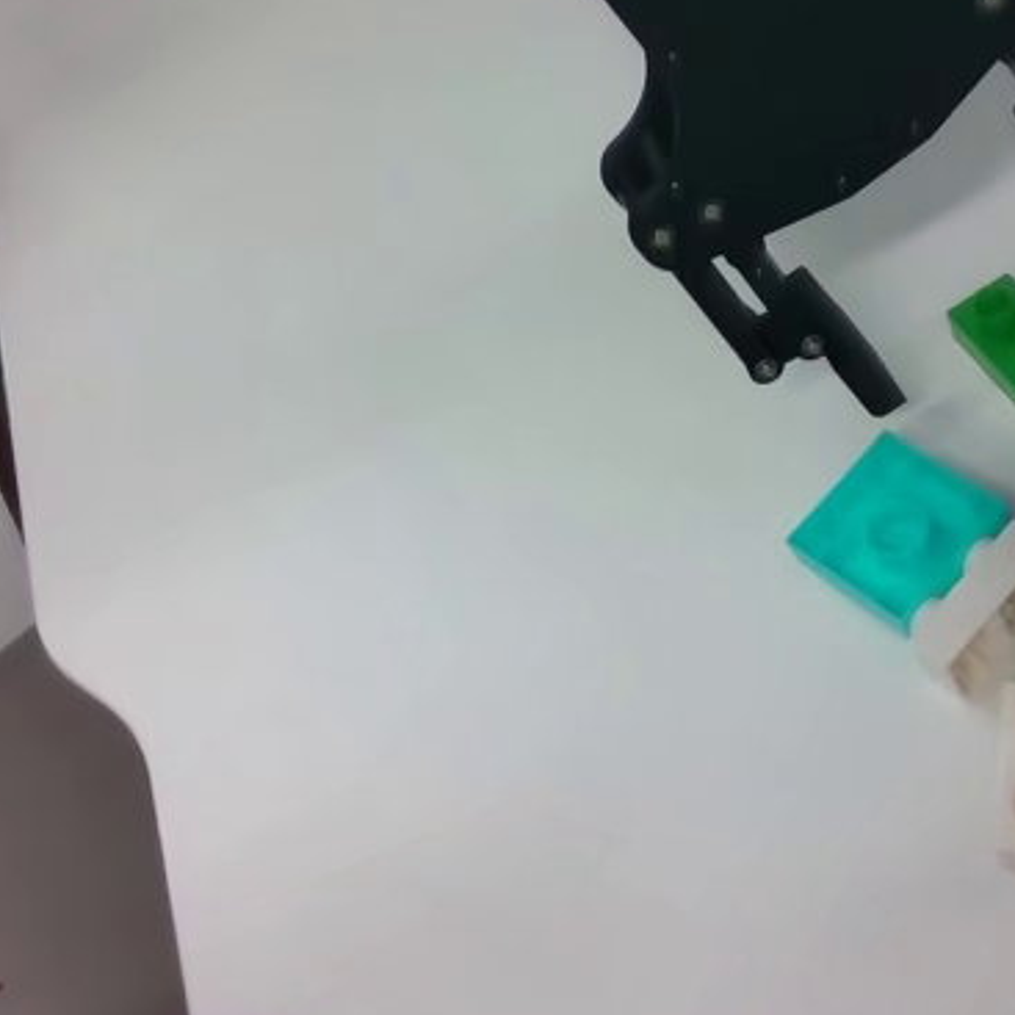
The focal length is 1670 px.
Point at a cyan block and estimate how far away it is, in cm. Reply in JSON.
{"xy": [894, 532], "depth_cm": 33.4}
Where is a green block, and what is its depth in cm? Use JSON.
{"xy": [1010, 336], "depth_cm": 35.1}
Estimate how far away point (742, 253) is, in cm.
32.7
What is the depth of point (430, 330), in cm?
44.0
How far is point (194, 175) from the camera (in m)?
0.522
